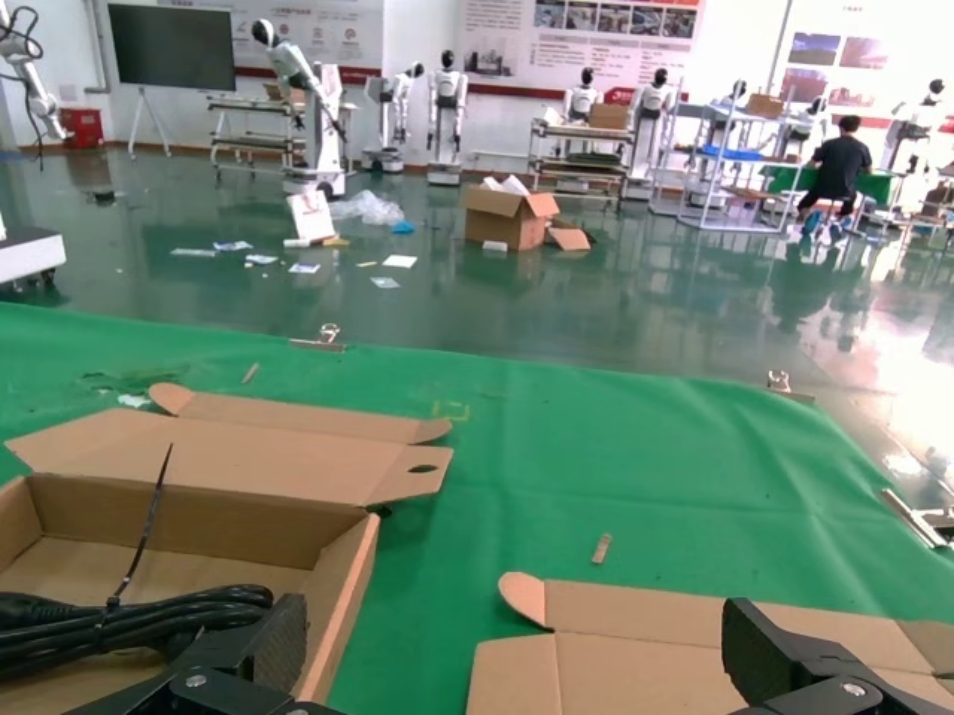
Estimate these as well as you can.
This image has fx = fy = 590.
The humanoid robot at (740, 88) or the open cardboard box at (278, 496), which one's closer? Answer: The open cardboard box
